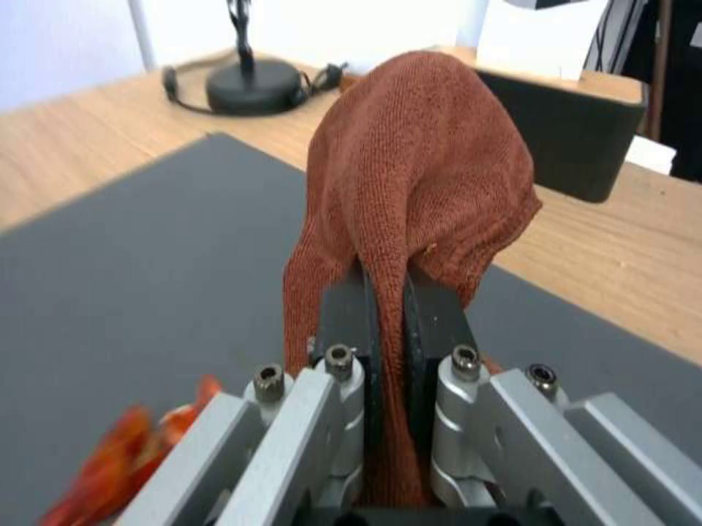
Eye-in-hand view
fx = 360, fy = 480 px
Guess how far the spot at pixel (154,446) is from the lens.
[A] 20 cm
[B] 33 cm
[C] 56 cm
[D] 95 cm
A

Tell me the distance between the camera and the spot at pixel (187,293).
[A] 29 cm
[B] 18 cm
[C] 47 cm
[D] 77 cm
A

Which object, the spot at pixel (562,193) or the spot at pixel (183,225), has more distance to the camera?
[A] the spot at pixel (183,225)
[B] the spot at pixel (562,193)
B

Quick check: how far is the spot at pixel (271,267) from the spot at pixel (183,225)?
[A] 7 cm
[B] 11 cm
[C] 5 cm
B

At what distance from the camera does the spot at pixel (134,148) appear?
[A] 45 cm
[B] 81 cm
A

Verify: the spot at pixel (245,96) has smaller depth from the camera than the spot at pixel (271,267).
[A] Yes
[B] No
B

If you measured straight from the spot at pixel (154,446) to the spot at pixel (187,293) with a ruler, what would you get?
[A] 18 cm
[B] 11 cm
B

